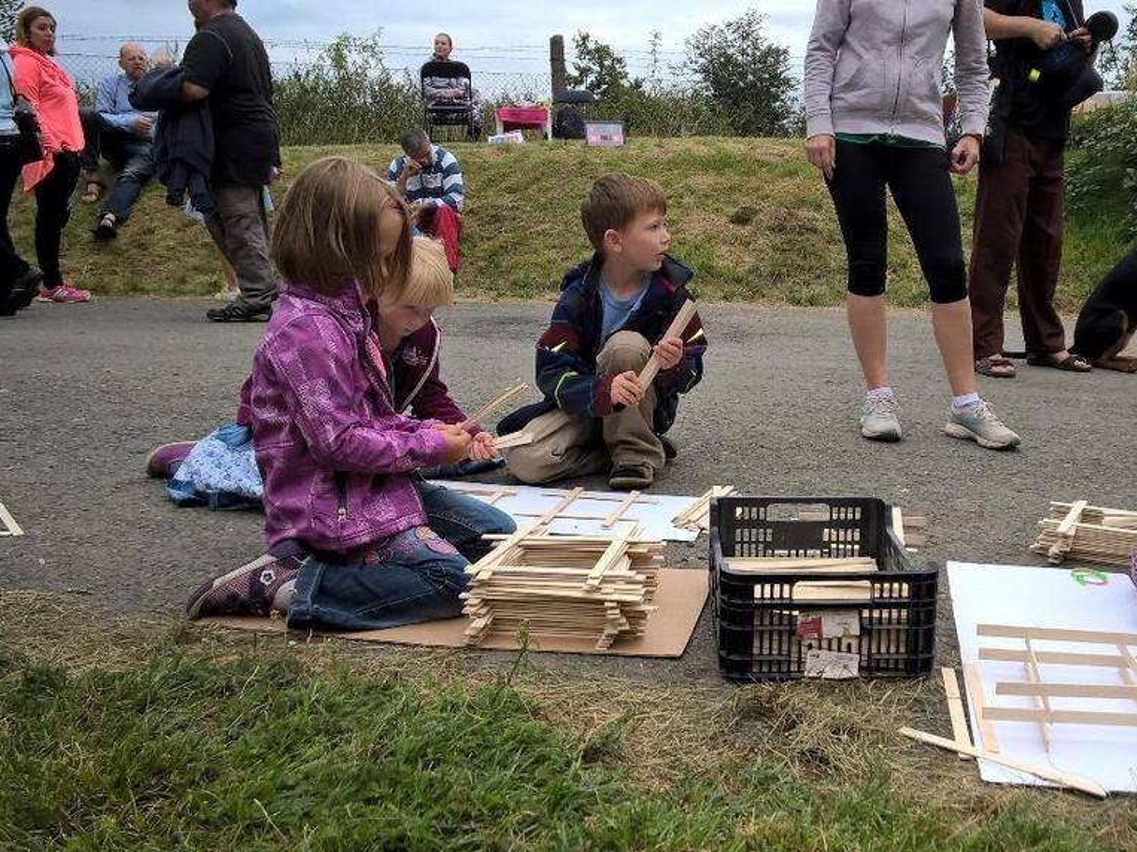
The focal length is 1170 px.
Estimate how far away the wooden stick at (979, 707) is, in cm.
261.2
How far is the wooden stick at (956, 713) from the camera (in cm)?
259.4
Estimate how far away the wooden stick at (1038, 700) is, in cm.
265.2
